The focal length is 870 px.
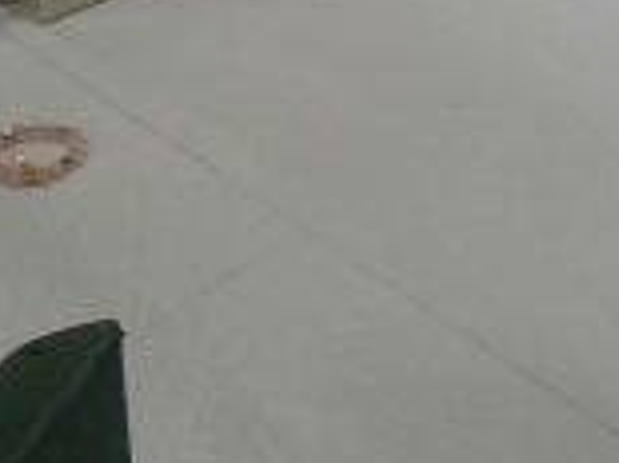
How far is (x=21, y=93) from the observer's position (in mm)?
268

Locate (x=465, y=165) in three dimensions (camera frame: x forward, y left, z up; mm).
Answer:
(246, -44, 18)

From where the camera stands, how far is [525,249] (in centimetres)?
22.1

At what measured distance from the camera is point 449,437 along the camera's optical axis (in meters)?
0.177

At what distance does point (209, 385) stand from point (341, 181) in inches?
3.03

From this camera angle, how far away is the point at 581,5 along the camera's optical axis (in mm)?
321

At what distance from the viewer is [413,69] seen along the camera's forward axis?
28.4 centimetres

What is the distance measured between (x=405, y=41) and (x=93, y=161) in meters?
0.114

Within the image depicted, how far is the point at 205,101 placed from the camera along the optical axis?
0.874 feet

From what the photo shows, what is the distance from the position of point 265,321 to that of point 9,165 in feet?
0.297

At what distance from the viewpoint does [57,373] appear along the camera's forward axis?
8.4 centimetres

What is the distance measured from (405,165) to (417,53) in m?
0.061

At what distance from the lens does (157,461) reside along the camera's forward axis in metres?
0.171

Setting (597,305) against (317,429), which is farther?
(597,305)

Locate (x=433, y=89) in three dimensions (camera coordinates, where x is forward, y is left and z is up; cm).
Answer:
(27.5, -3.9, 4.4)

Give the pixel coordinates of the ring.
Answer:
[33, 153]

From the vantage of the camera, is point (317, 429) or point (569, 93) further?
point (569, 93)

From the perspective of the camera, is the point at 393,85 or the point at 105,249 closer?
the point at 105,249
